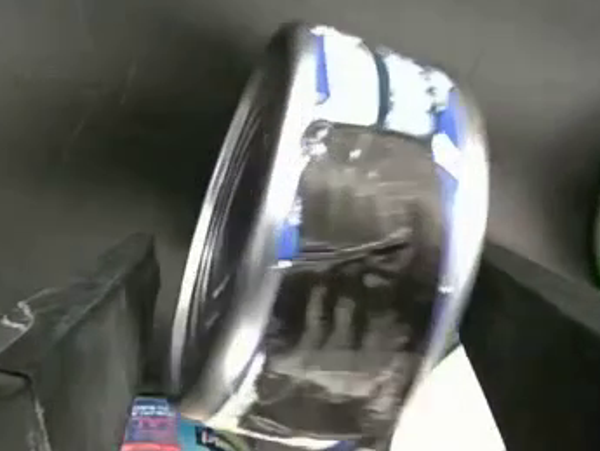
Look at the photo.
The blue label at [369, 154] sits 31 millimeters from the gripper's fingertips.
